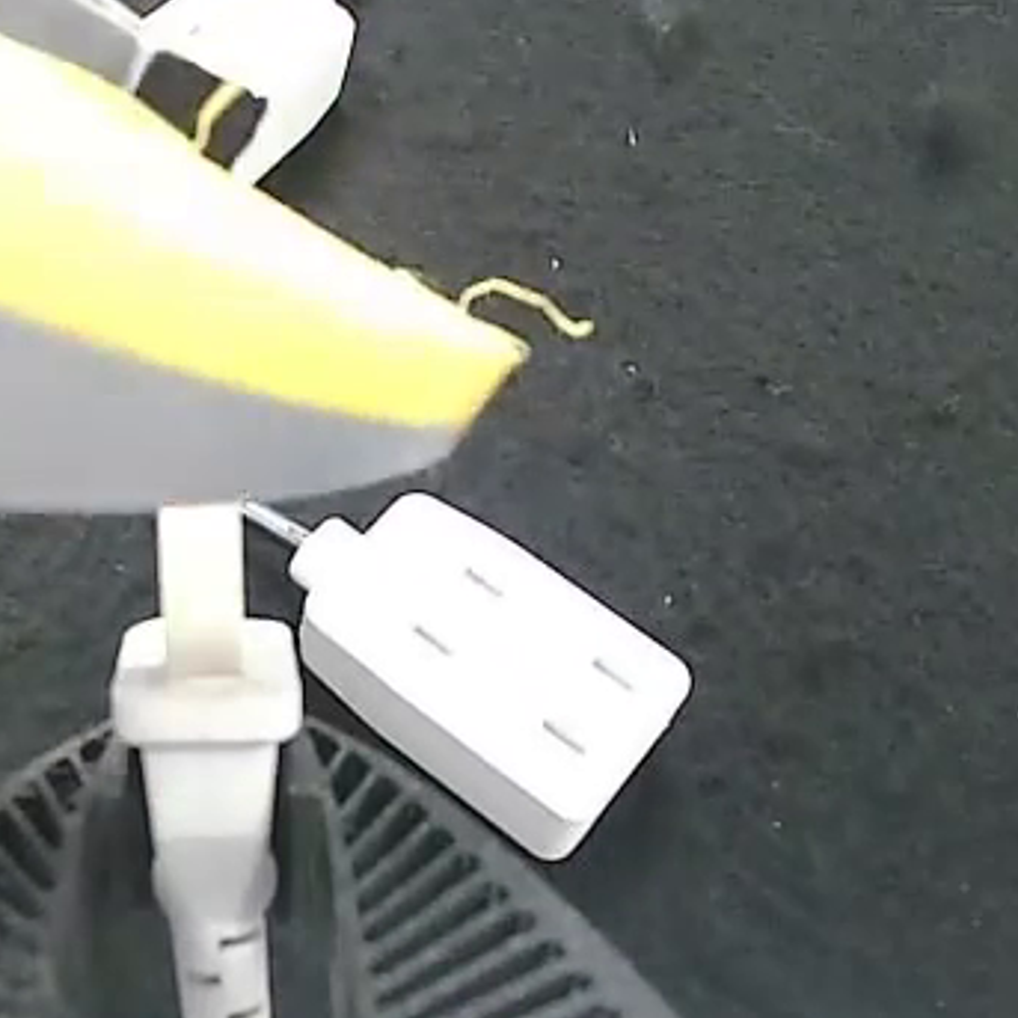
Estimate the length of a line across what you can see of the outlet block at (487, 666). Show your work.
Actual span ≈ 5.4 cm
Edge pixels: (313, 535), (628, 773)
Span in pixels = √((628 - 313)² + (773 - 535)²) = 395 px
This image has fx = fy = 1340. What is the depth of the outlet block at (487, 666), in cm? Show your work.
Distance from the camera = focal length · actual span / span in pixels = 1340 · 5.4 / 395 = 18.3 cm
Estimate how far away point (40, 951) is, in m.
0.09
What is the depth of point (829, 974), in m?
0.18
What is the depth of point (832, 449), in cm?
22.7
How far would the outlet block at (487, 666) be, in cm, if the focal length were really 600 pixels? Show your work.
Distance from the camera = focal length · actual span / span in pixels = 600 · 5.4 / 395 = 8.2 cm
